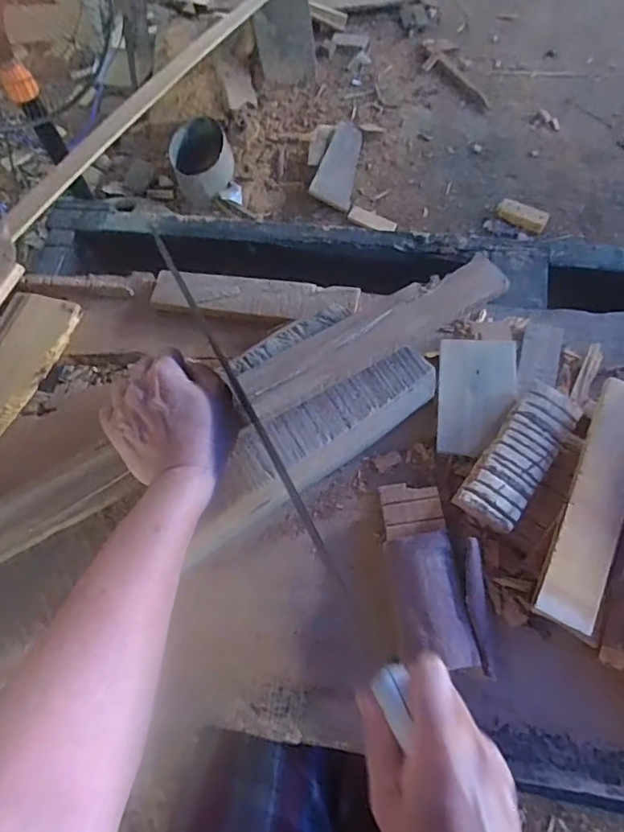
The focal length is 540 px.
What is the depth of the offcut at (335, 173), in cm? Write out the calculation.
Edges: (359, 130), (326, 205)
Actual size ≈ 22.9 cm
Apparent size = sqrt((359 - 326)^2 + (205 - 130)^2) = 82 px
Distance = focal length * actual size / apparent size = 540 * 22.9 / 82 = 150.8 cm
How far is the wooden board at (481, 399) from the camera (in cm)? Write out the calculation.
Edges: (474, 340), (474, 458)
Actual size ≈ 10.7 cm
Apparent size = 458 - 340 = 118 px
Distance = focal length * actual size / apparent size = 540 * 10.7 / 118 = 49.0 cm
